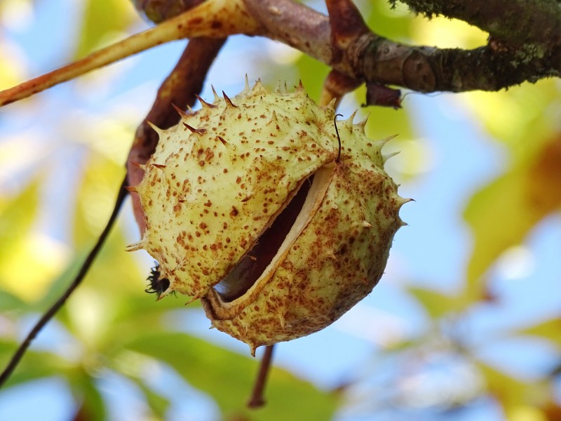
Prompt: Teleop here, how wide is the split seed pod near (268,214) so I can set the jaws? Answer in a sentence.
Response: To fit around the split seed pod near (268,214), the fingers should spread 50 millimetres.

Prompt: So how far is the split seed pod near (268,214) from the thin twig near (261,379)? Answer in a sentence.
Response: Taking depth into account, the split seed pod near (268,214) and the thin twig near (261,379) are 60 millimetres apart.

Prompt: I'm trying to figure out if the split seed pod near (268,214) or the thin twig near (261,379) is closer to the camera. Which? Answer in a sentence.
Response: Of the split seed pod near (268,214) and the thin twig near (261,379), the camera is closer to the split seed pod.

